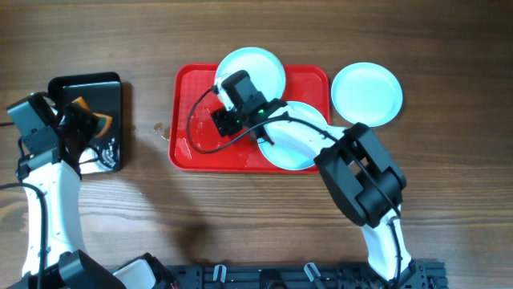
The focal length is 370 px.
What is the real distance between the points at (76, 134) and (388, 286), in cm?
64.0
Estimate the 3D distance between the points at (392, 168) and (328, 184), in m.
0.09
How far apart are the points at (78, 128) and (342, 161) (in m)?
0.49
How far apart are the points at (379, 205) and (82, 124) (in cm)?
55.9
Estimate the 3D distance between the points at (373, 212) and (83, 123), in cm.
55.6
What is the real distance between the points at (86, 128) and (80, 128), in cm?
2.4
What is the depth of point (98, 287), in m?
0.41
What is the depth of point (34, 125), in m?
0.58
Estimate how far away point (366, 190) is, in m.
0.52
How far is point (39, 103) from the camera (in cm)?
59.9
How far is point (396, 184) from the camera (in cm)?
52.6
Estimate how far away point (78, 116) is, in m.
0.71
